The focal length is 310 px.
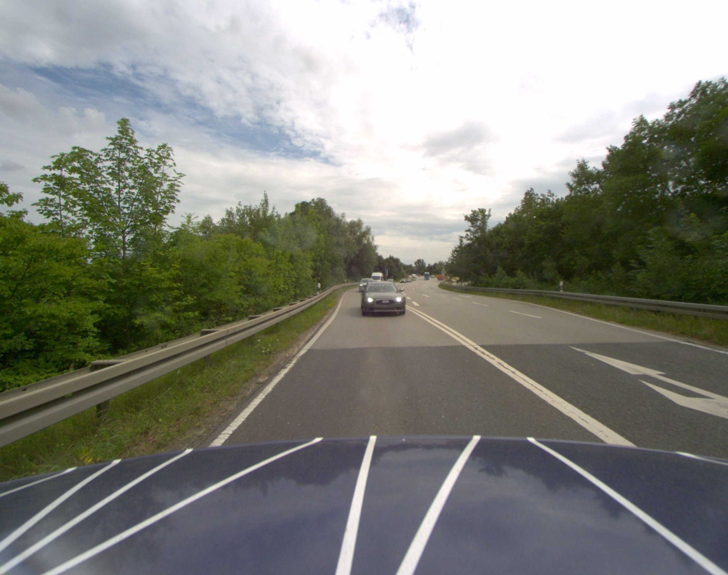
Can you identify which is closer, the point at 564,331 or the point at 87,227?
the point at 87,227

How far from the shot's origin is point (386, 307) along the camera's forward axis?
13.2 metres

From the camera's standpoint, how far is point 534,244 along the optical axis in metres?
33.6

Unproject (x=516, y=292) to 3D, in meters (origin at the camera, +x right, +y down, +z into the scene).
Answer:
(11.93, 0.35, 23.60)

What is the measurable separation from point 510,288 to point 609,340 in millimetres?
21407

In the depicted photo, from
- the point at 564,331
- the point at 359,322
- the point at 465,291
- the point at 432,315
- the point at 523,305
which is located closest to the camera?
the point at 564,331

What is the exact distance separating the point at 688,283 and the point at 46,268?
1534 cm

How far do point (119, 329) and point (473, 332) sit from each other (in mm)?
8788

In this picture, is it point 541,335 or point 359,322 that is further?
point 359,322

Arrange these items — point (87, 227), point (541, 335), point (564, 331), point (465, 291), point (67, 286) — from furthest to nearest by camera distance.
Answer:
point (465, 291) → point (564, 331) → point (541, 335) → point (87, 227) → point (67, 286)

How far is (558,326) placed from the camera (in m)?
9.68

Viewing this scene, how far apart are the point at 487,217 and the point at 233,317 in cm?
3739

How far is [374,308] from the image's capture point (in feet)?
42.3

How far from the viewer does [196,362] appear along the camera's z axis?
14.3ft

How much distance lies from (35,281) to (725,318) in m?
12.6

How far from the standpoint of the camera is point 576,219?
73.3 feet

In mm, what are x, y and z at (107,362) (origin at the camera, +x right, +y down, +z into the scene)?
(-5336, 1562, 6593)

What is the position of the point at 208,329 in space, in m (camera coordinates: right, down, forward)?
(-3.99, 1.08, 8.04)

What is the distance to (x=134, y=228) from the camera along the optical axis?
263 inches

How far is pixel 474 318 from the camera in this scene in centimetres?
1229

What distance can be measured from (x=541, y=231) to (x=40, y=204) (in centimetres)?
3563

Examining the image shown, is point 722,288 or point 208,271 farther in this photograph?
point 722,288

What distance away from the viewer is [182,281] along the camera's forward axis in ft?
24.4
